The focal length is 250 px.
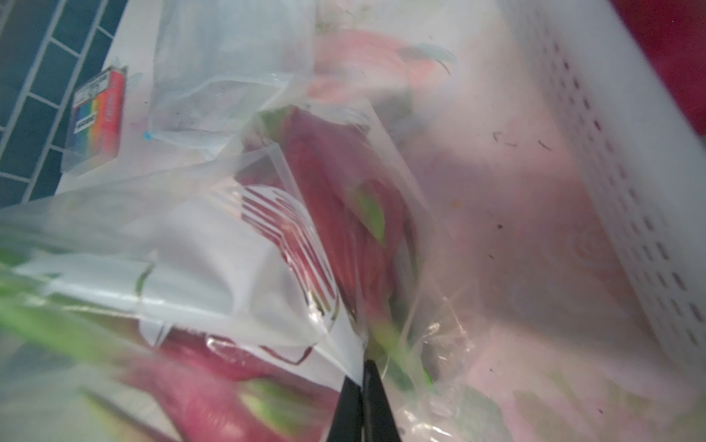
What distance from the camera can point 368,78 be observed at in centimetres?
23.1

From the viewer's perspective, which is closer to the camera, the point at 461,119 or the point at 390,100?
the point at 461,119

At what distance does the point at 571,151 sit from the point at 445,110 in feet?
0.296

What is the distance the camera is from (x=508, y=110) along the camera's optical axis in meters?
0.186

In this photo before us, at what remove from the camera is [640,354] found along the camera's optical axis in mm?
138

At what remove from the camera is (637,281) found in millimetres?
142

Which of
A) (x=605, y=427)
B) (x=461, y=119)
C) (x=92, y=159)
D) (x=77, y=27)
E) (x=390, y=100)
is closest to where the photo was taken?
(x=605, y=427)

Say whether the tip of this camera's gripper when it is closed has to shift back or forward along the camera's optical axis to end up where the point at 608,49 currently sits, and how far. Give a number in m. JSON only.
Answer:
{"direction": "back", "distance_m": 0.021}

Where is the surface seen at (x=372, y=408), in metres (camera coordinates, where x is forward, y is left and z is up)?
(0.070, -0.005, -0.047)

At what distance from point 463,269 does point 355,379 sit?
0.400 feet

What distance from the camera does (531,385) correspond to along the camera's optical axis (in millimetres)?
152

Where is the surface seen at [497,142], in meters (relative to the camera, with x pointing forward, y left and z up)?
(0.184, -0.105, 0.060)

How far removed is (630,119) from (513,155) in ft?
0.382

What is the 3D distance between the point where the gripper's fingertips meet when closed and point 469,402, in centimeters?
11.1

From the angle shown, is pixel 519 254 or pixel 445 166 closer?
pixel 519 254

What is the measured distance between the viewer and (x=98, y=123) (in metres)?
0.352

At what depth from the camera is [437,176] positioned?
194 millimetres

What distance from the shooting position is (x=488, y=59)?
7.79 inches

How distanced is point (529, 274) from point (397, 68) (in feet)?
0.619

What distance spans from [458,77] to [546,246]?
0.139 m

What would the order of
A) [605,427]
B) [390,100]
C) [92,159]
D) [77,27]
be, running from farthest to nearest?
[77,27] → [92,159] → [390,100] → [605,427]

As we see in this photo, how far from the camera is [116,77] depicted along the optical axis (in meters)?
0.369

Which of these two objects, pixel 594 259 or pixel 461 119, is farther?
pixel 461 119

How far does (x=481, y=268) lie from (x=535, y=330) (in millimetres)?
45

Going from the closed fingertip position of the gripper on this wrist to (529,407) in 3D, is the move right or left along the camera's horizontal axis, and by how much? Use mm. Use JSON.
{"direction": "right", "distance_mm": 104}

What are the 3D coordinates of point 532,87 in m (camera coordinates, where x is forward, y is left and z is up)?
(0.183, -0.130, 0.097)

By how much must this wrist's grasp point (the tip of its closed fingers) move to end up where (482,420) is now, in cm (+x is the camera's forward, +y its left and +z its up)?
(6.1, -7.9, -6.2)
